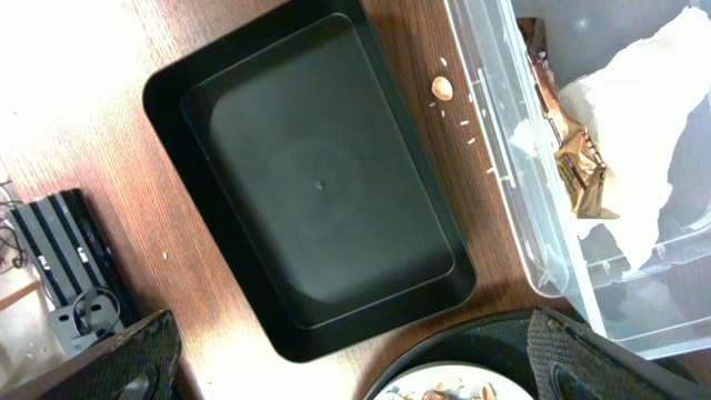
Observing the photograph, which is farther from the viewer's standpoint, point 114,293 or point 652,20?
point 114,293

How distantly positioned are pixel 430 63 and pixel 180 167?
0.734 ft

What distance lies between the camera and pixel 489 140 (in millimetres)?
310

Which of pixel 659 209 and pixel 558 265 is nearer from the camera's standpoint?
pixel 659 209

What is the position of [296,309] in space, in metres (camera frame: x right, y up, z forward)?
(-0.059, -0.106, 0.351)

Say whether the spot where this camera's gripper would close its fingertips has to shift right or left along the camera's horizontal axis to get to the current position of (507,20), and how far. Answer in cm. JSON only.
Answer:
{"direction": "right", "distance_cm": 8.4}

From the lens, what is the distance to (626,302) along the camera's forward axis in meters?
0.32

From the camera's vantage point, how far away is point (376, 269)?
33.8 centimetres

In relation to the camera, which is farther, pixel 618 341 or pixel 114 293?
pixel 114 293

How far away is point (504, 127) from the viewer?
0.30m

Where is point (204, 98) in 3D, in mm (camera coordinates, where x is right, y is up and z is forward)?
(-133, 90, 315)

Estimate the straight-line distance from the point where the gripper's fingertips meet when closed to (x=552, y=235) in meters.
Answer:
0.22

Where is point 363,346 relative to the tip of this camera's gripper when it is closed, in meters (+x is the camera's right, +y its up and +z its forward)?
(0.008, -0.110, 0.260)

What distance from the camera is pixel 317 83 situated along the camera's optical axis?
1.010ft

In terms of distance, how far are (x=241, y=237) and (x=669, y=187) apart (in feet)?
1.16

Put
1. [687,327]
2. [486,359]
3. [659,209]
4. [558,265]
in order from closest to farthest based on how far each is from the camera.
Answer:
[687,327] < [659,209] < [558,265] < [486,359]

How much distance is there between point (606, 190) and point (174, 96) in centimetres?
35.4

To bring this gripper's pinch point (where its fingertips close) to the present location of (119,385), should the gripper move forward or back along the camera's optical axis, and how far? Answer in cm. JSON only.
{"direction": "back", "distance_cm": 2.4}

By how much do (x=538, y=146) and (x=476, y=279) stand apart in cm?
12.7

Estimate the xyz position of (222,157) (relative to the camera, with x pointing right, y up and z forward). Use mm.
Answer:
(-120, 39, 325)

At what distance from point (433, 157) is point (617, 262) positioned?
7.43 inches

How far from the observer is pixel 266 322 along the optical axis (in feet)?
1.06

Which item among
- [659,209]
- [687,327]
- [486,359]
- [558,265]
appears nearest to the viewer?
[687,327]

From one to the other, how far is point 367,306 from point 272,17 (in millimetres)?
260

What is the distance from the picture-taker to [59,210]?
12.81 inches

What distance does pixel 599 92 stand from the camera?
0.922ft

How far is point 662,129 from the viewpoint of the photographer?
0.28m
